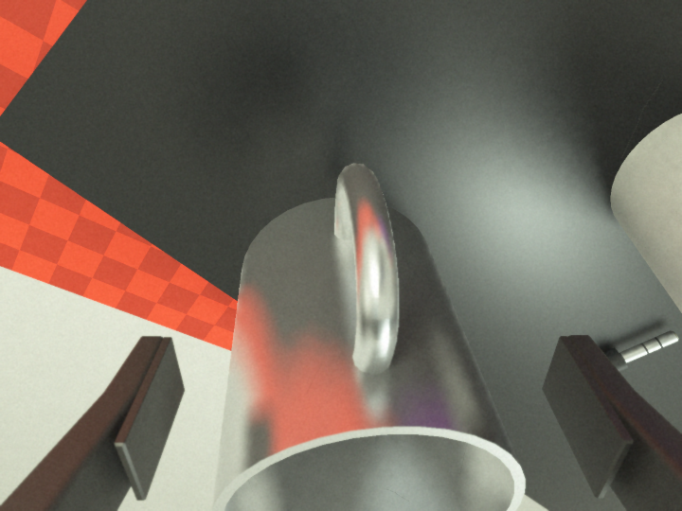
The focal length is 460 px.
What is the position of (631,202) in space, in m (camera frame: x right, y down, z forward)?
(0.115, -0.021, 0.183)

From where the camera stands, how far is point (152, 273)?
20.3 centimetres

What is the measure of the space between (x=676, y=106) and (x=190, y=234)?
0.20m

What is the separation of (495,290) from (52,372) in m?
1.28

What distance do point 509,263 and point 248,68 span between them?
144 millimetres

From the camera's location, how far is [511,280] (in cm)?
22.6

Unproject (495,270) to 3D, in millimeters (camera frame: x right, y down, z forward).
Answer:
(74, 7, 221)

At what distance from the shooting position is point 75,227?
186mm

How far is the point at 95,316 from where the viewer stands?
42.55 inches

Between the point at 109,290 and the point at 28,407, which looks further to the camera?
the point at 28,407

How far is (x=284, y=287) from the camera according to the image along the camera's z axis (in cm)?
15.3

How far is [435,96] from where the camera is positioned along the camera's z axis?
168mm

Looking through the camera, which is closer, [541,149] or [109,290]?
[541,149]

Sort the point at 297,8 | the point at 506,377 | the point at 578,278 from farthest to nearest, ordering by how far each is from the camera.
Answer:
the point at 506,377 > the point at 578,278 > the point at 297,8

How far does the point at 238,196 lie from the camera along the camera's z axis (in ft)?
0.60

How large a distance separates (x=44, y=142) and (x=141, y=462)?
121 mm

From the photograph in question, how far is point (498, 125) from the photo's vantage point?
0.18 meters
